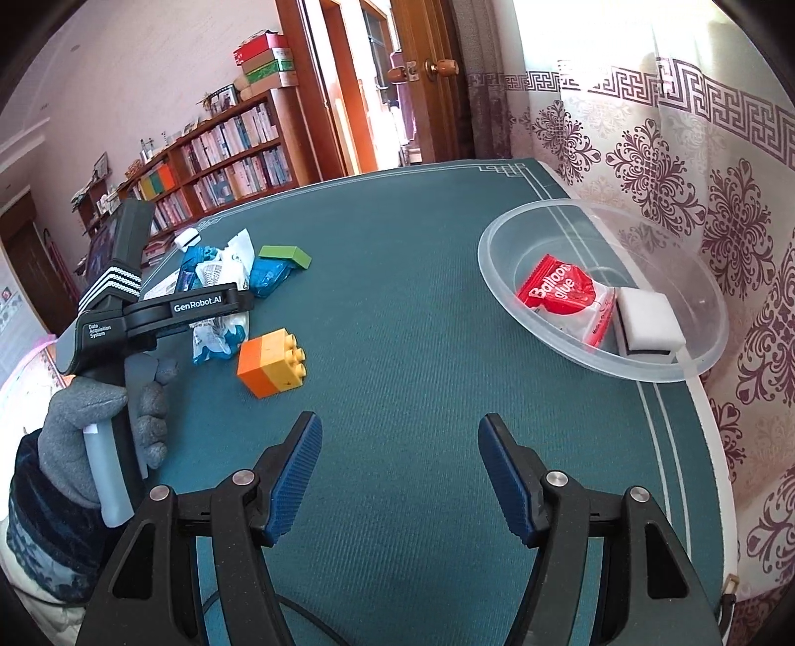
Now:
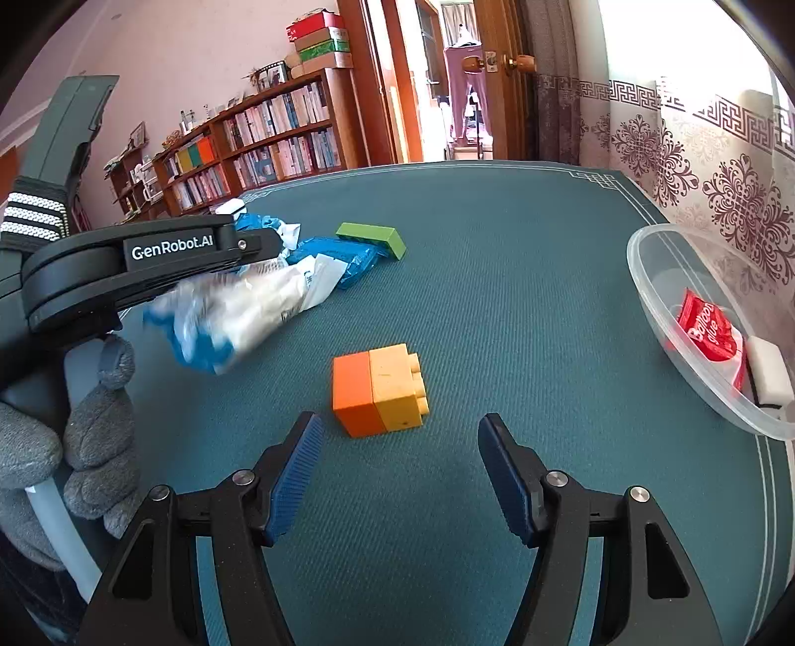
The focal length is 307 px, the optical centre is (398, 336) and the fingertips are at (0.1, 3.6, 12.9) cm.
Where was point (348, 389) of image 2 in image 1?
[247, 362]
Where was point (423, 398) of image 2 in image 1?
[297, 364]
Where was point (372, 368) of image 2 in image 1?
[262, 346]
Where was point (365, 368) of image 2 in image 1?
[258, 347]
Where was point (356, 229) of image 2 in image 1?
[269, 251]
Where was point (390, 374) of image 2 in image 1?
[270, 348]
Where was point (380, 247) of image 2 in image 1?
[289, 262]
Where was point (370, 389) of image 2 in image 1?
[259, 360]
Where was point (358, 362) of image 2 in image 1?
[255, 343]
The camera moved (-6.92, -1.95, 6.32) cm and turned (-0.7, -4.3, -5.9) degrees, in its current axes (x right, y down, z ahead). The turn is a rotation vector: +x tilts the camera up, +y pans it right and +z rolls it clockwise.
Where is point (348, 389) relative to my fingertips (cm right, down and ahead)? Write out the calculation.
Match in image 1: (247, 362)
Lens distortion: too large to triangulate
Depth by eye ≈ 14.0 cm
Right of the camera = (x - centre x) × depth / focal length = (348 - 398) × 14.0 / 307 = -2.3 cm
Down from the camera = (y - centre y) × depth / focal length = (389 - 336) × 14.0 / 307 = 2.4 cm
From the fingertips = (right, down, depth) - fingertips = (-2.3, 2.4, 14.0) - (0.1, 3.6, 12.9) = (-2.4, -1.2, 1.1) cm
Is that point where the fingertips would close? maybe
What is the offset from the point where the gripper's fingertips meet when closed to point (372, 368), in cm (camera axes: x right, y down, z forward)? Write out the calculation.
Match in image 1: (262, 346)
Lens distortion: too large to triangulate
Depth by eye ≈ 14.6 cm
Right of the camera = (x - centre x) × depth / focal length = (372 - 398) × 14.6 / 307 = -1.2 cm
Down from the camera = (y - centre y) × depth / focal length = (368 - 336) × 14.6 / 307 = 1.5 cm
From the fingertips = (right, down, depth) - fingertips = (-1.2, 1.5, 14.6) - (0.1, 3.6, 12.9) = (-1.3, -2.1, 1.7) cm
Is that point where the fingertips would close? no
